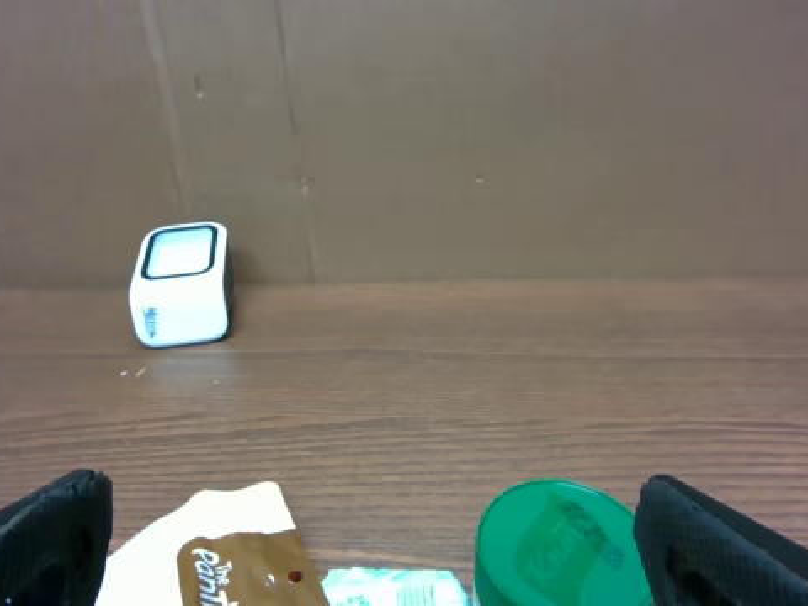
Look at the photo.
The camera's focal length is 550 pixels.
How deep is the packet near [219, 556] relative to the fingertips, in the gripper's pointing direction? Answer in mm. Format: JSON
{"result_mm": 119}
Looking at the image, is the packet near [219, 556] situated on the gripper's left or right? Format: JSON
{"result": "left"}
